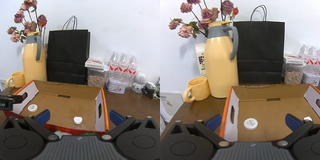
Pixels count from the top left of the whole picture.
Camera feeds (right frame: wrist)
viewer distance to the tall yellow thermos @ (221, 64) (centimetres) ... 35.4
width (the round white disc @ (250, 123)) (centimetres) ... 4.3
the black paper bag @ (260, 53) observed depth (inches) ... 18.7
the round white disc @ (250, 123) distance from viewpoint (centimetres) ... 28.7
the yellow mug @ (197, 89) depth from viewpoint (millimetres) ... 374
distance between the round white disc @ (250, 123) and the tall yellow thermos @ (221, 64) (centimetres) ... 23.5
